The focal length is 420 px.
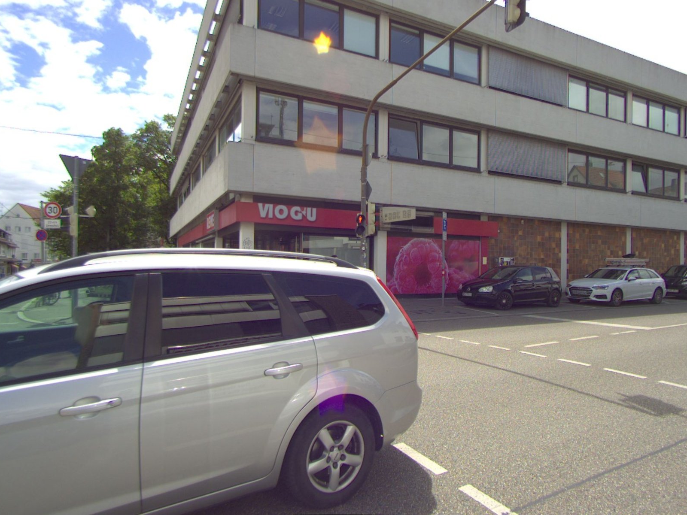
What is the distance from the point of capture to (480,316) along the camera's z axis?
1195 centimetres

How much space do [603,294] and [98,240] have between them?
133 ft

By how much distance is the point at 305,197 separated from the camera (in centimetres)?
1509

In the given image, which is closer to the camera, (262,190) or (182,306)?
(182,306)

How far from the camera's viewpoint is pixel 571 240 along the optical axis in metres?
21.5

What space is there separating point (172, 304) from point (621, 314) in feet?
44.9

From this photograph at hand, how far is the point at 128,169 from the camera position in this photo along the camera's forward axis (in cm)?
4048

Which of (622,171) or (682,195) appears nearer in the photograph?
(622,171)

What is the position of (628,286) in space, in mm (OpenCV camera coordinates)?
(11039, 1072, 16445)

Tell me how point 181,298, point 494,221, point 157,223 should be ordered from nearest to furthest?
point 181,298, point 494,221, point 157,223

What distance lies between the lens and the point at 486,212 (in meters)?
18.9

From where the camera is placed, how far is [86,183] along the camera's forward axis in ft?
123

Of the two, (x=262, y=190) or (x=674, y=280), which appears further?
(x=674, y=280)

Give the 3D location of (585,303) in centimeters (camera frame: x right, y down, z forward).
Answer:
(877, 161, 1539)

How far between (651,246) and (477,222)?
13546mm

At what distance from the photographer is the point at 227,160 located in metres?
13.3

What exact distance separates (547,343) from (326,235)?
1143 cm

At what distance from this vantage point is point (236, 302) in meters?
2.39

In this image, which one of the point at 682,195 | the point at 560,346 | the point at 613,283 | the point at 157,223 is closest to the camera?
the point at 560,346

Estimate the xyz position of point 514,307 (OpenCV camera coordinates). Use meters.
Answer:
(5.58, 1.58, 13.83)

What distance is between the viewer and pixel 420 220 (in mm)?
16884

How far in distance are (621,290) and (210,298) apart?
57.6ft

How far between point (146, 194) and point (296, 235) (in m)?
40.3
